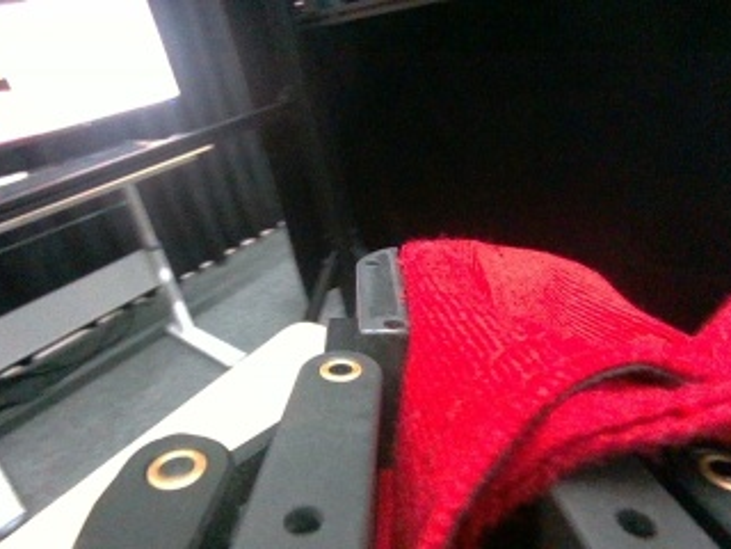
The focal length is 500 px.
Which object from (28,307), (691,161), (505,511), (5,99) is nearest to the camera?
(505,511)

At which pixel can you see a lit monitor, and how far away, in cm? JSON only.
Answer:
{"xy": [30, 69], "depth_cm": 136.9}

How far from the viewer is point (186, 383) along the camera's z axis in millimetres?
1682

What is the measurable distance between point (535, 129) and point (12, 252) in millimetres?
1775

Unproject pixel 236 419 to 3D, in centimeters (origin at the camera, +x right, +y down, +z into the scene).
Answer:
(-14.4, 16.2, 54.9)

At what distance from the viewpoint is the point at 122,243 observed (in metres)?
2.036

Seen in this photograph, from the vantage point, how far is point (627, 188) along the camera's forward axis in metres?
1.059

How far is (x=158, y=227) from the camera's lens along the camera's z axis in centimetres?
224.7

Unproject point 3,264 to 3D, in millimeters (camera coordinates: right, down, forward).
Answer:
(-1290, -37, 1724)

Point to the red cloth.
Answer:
(558, 344)

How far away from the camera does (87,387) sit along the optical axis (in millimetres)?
1777

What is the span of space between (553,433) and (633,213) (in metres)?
1.167

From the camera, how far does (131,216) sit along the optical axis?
1.705 meters

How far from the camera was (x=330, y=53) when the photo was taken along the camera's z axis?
53.49 inches

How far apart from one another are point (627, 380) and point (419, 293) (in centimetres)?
4.0

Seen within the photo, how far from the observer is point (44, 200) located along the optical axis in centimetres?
100.5

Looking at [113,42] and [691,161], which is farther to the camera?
[113,42]

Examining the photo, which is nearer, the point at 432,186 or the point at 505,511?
the point at 505,511
